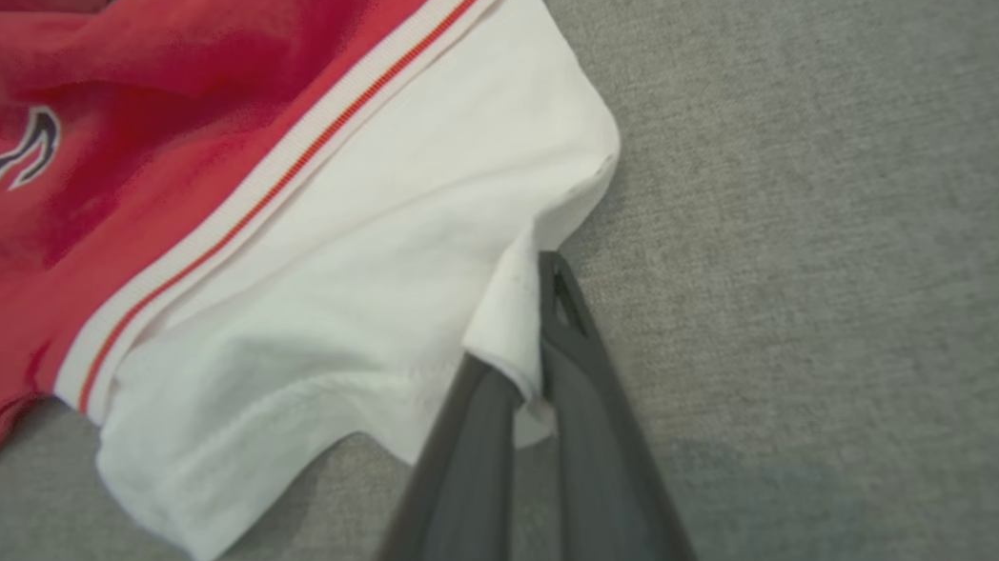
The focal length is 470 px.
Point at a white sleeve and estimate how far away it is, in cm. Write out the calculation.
Position in the image: (299, 355)
Edges: (158, 532), (607, 111)
Size in pixels = sqrt((607 - 158)^2 + (532 - 111)^2) = 616 px
Physical size ≈ 12.7 cm
Distance from the camera = focal length * physical size / size in pixels = 470 * 12.7 / 616 = 9.7 cm
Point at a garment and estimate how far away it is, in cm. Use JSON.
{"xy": [274, 170], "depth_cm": 12.6}
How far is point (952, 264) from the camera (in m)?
0.087
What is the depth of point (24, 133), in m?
0.141
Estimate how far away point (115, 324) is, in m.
0.107
